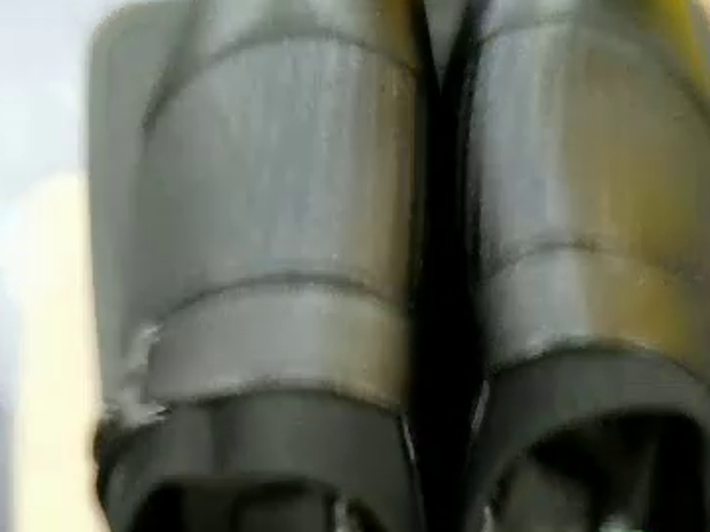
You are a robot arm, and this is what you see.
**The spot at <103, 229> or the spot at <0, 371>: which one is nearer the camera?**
The spot at <103, 229>

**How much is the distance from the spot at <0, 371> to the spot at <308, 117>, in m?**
1.162 m

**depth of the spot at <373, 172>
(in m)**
0.162 m

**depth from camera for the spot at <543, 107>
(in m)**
0.168 m

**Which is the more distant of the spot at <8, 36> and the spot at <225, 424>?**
The spot at <8, 36>

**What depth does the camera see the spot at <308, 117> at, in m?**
0.166 m

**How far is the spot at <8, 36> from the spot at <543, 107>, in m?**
1.482 m

